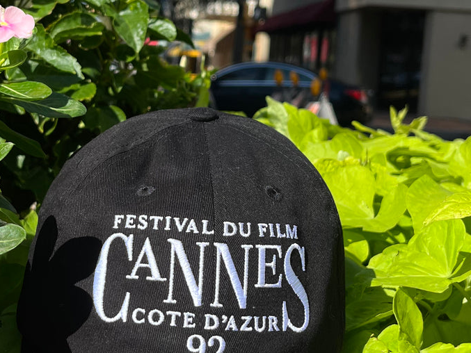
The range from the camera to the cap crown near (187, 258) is 618 mm.
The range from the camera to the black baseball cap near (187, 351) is 616 mm.
